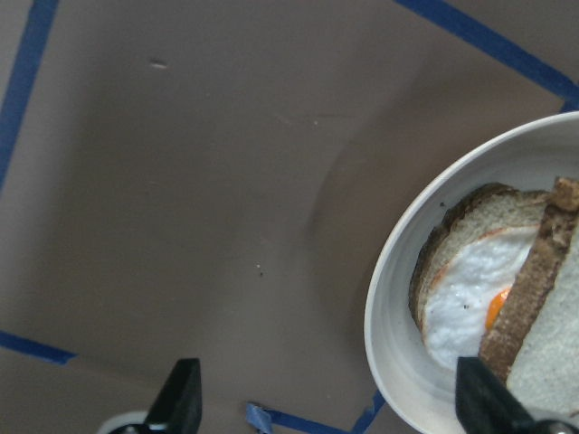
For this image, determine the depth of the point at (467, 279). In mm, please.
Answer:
210 millimeters
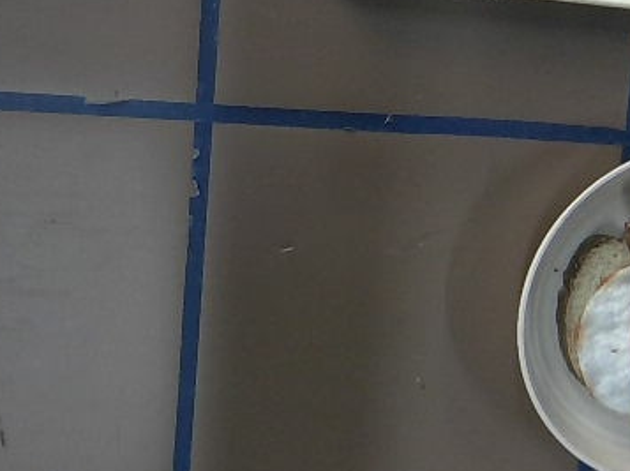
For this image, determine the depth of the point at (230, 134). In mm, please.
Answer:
442 millimeters
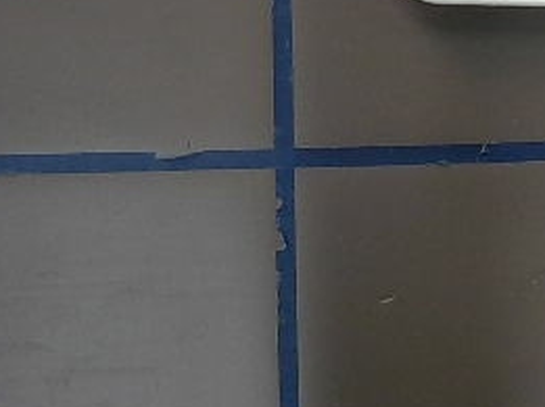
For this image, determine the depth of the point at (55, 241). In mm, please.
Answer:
492 millimeters
